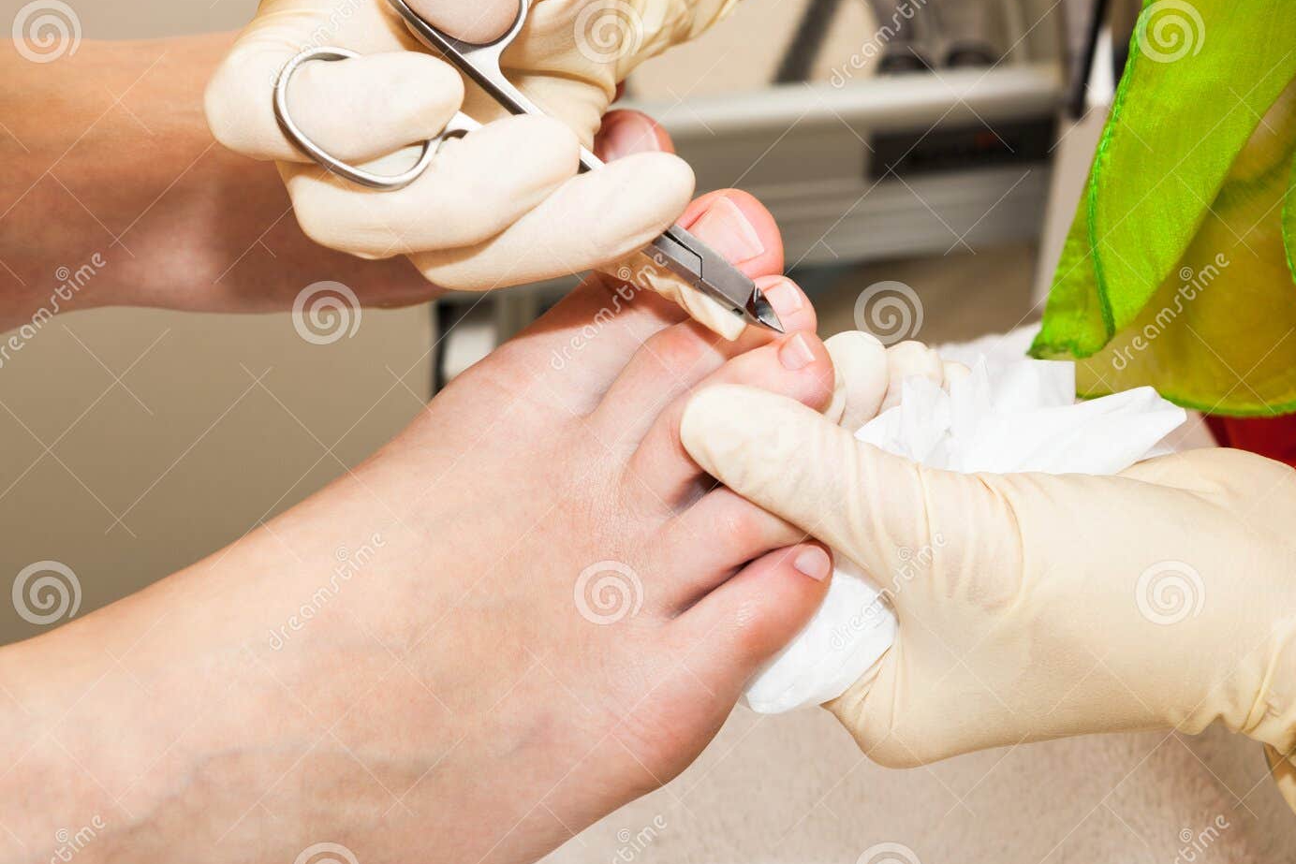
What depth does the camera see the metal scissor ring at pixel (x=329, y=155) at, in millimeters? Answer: The range from the camera to the metal scissor ring at pixel (x=329, y=155) is 411mm.
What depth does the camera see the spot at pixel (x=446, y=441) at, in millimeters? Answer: The range from the camera to the spot at pixel (x=446, y=441) is 515mm.
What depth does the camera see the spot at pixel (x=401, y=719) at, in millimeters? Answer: The range from the camera to the spot at pixel (x=401, y=719) is 477mm.
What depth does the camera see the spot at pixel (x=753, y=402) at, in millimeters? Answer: The range from the camera to the spot at pixel (x=753, y=402) is 456mm.
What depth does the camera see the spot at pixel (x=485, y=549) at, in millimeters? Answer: The range from the camera to the spot at pixel (x=485, y=549) is 496mm.
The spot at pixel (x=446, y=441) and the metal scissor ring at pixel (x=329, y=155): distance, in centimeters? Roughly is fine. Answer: The distance of the spot at pixel (x=446, y=441) from the metal scissor ring at pixel (x=329, y=155) is about 13cm.
